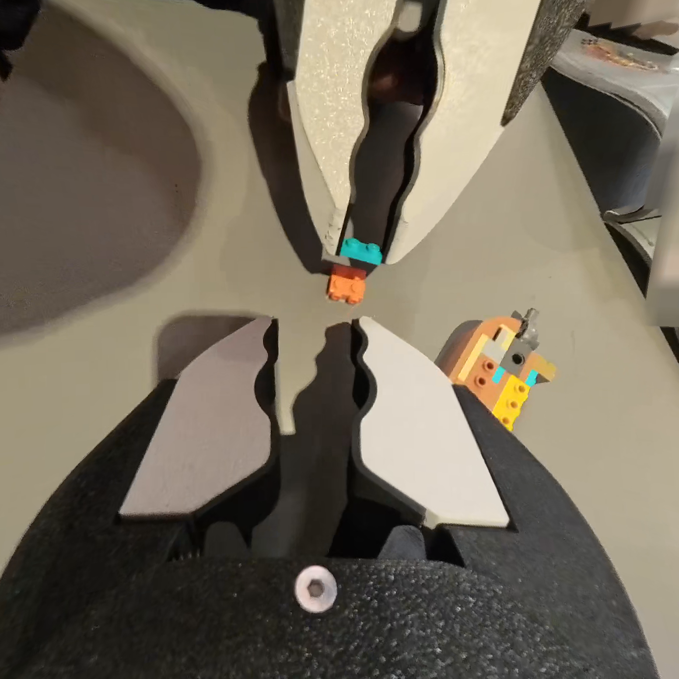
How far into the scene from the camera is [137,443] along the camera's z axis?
73 mm

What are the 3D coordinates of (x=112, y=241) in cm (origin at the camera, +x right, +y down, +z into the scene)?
(-10.1, -4.3, 14.9)

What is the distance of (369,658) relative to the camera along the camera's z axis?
4.4 centimetres

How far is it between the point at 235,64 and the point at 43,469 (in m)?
0.214

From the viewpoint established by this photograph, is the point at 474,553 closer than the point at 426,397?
Yes

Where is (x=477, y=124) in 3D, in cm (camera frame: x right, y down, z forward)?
(4.3, -6.8, 11.6)

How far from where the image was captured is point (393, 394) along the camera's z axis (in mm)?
92

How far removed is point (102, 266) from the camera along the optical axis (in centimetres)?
14.5

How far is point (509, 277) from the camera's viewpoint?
19.1cm

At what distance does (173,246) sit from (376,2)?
0.375 feet

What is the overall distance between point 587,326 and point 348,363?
0.130m

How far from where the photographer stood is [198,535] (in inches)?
2.45

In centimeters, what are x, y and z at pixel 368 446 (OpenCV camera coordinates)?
(0.6, 2.3, 7.7)

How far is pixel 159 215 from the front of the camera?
0.157 metres

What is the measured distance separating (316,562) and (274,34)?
25.6 centimetres

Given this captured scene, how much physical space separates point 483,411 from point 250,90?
0.647ft

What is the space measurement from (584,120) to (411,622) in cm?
29.4

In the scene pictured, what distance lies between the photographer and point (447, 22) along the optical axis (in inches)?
4.18

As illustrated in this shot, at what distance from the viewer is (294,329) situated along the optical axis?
6.21 inches
